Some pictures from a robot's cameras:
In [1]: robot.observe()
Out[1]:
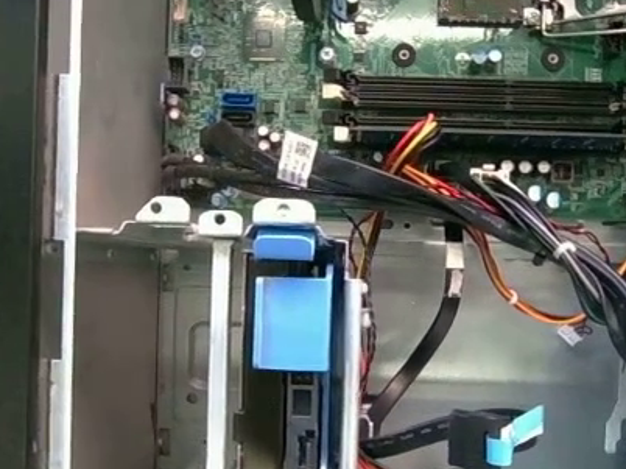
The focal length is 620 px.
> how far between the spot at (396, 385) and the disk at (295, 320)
11.8 cm.
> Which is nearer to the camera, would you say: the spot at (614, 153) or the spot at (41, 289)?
The spot at (41, 289).
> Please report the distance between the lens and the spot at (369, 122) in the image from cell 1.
30.6 cm.
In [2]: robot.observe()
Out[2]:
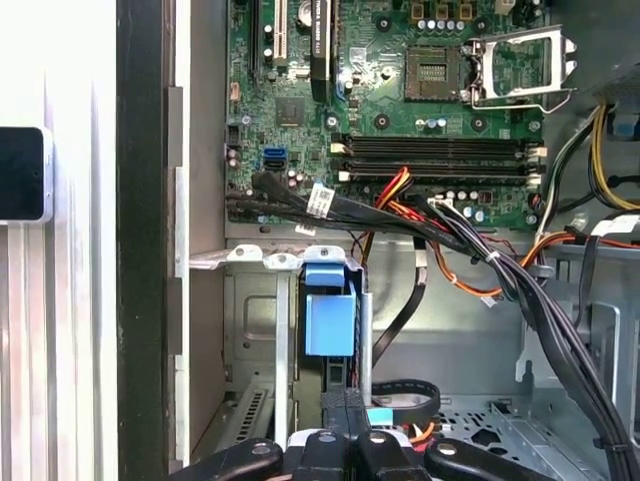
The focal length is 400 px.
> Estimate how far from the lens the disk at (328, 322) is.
17.2 cm.
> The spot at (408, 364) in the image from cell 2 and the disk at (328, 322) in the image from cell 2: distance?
18.8 cm.
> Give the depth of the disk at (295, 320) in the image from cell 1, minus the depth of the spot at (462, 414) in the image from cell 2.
-14.3 cm.
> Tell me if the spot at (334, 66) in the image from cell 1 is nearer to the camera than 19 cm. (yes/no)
No.
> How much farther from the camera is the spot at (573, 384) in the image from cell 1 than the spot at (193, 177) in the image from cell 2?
8.2 cm.
